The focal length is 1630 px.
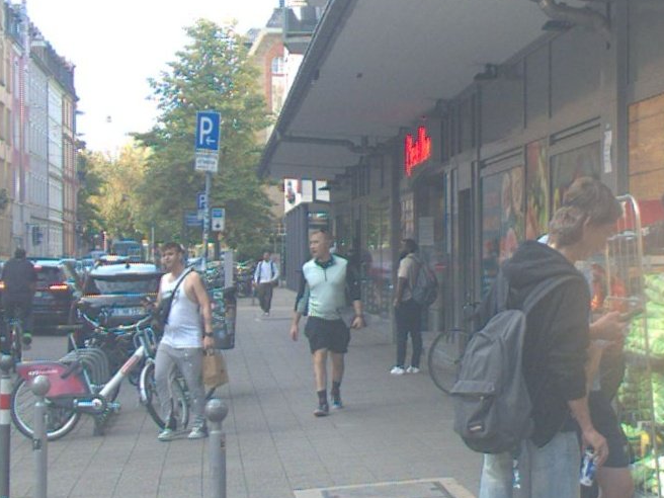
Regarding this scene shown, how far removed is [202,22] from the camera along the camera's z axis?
79404 millimetres

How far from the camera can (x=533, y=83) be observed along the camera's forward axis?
633 inches

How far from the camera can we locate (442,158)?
22382 millimetres

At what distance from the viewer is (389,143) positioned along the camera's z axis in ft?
97.1

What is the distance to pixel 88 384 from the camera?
15.3m

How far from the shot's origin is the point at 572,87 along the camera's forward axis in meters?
14.2

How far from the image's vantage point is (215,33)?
7953 centimetres

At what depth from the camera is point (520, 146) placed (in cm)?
1663

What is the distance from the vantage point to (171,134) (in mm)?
77308

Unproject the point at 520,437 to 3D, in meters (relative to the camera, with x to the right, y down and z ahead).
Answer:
(0.69, 0.66, 5.96)
